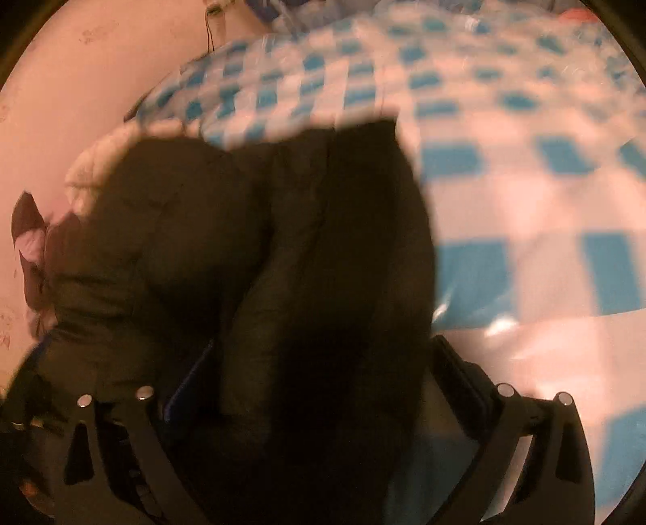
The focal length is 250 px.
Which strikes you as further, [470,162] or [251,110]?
[251,110]

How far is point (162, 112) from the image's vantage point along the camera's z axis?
1.549 feet

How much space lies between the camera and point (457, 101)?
235 mm

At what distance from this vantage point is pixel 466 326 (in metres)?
0.122

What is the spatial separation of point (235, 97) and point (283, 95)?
0.134 metres

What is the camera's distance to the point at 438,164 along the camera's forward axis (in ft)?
0.641

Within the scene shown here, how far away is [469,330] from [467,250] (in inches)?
2.14

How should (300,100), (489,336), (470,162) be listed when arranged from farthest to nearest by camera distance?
1. (300,100)
2. (470,162)
3. (489,336)

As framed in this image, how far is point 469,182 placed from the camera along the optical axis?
0.171 m

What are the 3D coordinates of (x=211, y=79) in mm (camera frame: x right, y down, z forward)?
(-291, -498, 462)

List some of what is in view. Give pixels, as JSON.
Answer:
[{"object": "jacket", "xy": [283, 242]}]

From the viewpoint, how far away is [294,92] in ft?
1.415

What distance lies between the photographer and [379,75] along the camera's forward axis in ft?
1.131

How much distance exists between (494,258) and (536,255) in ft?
0.107

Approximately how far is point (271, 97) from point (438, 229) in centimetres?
49.2

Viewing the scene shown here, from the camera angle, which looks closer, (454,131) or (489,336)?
(489,336)

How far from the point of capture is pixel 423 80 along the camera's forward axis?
0.289 m

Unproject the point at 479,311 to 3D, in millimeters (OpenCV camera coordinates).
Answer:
(90, 24, 122)
